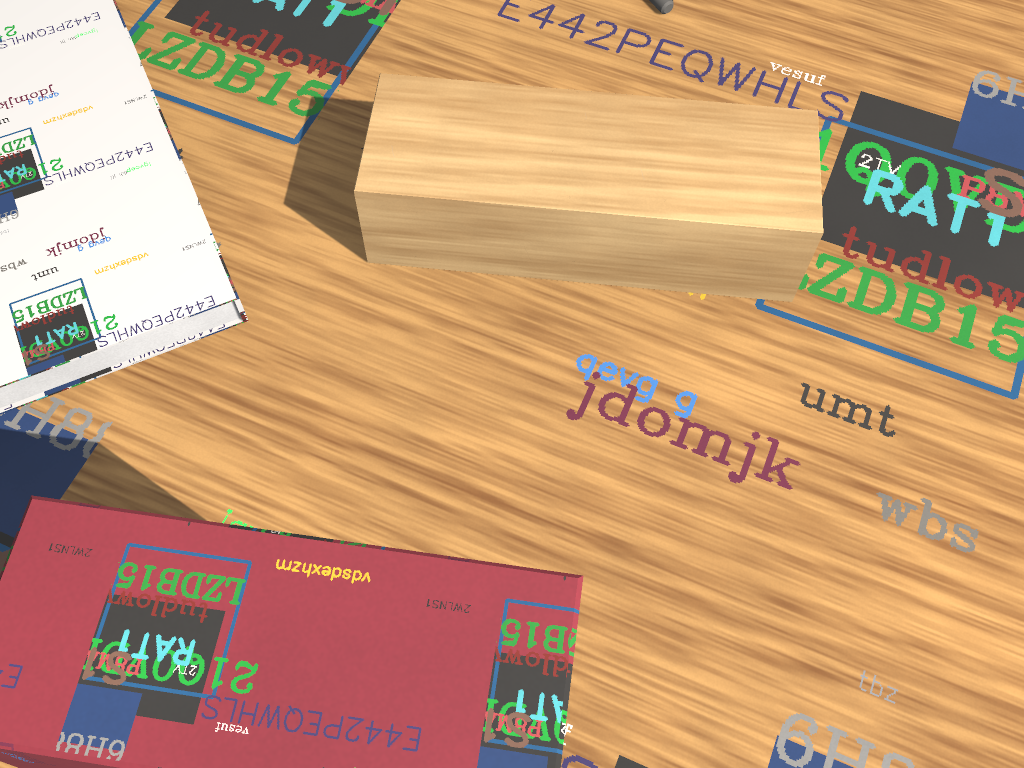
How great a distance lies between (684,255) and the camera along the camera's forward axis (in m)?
0.39

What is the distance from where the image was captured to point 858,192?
431 millimetres

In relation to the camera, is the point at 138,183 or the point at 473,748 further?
the point at 138,183

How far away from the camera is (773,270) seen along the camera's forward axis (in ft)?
1.27

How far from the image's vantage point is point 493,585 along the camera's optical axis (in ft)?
0.52

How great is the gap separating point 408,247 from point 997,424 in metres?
0.23

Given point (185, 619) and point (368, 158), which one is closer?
point (185, 619)

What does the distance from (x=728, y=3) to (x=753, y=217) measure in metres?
0.16

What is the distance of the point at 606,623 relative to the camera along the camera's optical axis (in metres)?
0.34

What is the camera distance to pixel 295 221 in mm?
421

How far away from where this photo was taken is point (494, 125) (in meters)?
0.39

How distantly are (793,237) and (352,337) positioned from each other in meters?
0.17

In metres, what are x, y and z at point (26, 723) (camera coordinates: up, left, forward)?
(-0.048, 0.069, 0.148)

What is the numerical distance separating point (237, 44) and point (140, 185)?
0.320 ft

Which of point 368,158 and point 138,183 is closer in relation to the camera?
point 368,158

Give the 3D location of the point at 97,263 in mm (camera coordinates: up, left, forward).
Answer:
(45, 155, 390)

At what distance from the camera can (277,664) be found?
0.498ft
